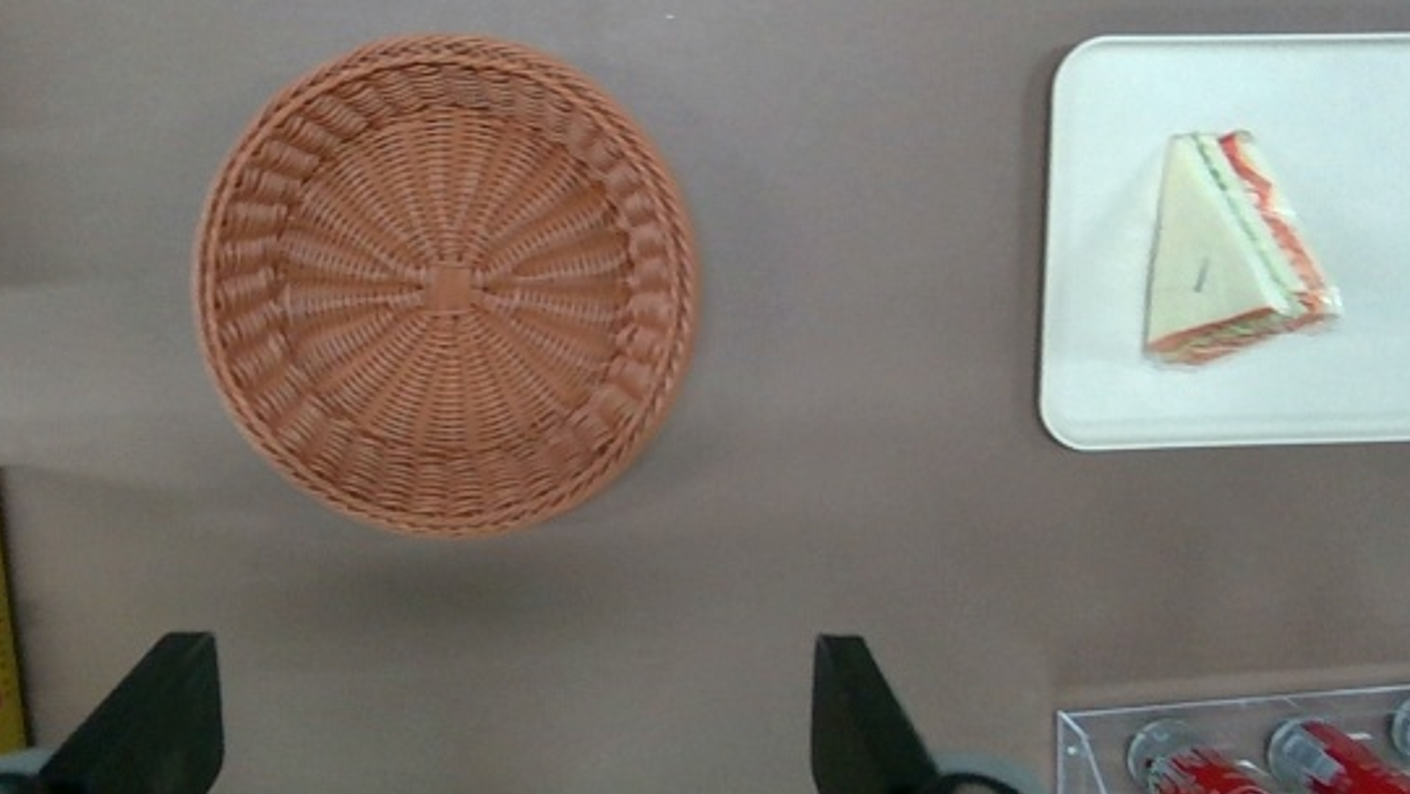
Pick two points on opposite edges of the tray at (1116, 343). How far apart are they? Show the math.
Physical size: about 26.7 cm
Edge pixels: (1232, 35), (1232, 445)
Apparent size = 445 - 35 = 410 px
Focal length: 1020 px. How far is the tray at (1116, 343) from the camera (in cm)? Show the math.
Distance = focal length * physical size / apparent size = 1020 * 26.7 / 410 = 66.4 cm
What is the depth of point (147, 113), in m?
0.619
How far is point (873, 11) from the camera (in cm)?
62.8
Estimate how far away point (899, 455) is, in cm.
66.6
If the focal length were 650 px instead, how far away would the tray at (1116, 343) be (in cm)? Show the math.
Distance = focal length * physical size / apparent size = 650 * 26.7 / 410 = 42.3 cm
